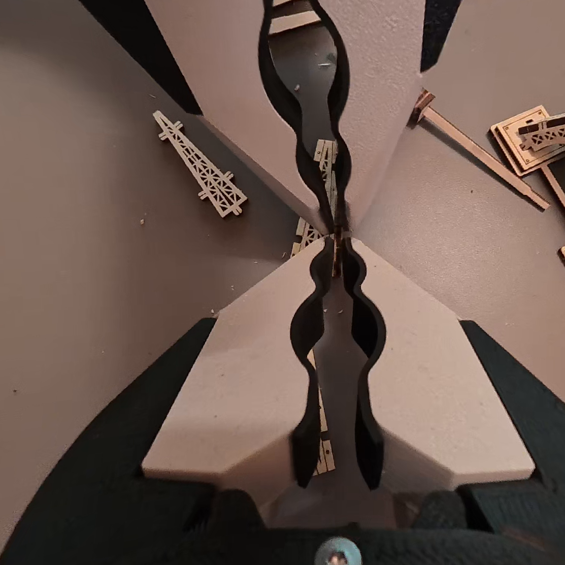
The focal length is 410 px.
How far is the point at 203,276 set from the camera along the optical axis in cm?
17.2

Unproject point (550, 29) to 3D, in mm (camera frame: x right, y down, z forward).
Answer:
(123, -116, 171)

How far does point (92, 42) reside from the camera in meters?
0.20

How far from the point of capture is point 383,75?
3.92 inches

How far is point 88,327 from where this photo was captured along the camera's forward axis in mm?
175

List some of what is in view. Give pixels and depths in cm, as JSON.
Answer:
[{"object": "loose lattice strip", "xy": [201, 163], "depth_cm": 18.0}]

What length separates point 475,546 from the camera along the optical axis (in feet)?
0.16

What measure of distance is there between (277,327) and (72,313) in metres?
0.12

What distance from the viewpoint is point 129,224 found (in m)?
0.18

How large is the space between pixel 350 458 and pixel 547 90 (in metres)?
0.18

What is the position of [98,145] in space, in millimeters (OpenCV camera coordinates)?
(-79, -60, 192)

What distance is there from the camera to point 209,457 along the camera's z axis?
0.223 ft

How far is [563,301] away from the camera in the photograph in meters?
0.15

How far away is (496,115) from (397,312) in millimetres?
127

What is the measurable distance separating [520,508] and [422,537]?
0.057 feet
